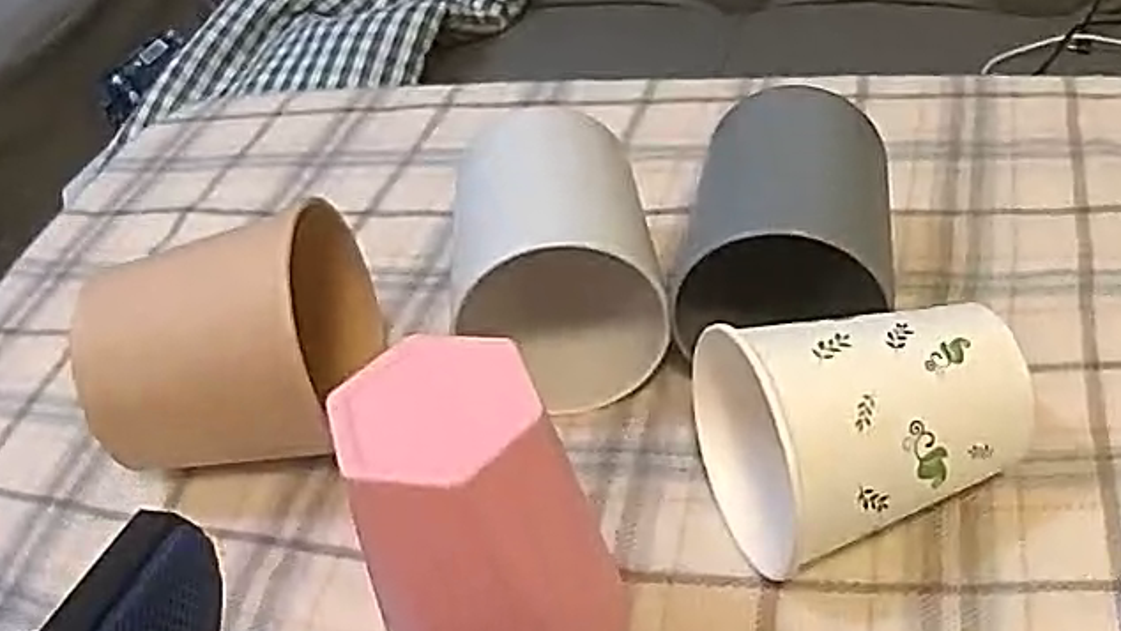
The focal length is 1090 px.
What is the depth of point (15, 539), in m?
0.33
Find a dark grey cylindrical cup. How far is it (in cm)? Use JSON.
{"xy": [785, 207], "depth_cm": 33.8}
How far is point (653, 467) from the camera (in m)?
0.34
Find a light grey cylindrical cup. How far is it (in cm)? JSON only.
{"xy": [554, 251], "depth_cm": 33.4}
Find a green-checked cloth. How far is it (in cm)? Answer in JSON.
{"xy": [343, 15], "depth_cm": 107.0}
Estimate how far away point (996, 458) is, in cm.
29.7
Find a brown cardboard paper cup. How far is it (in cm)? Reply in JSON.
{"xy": [220, 336], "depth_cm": 30.9}
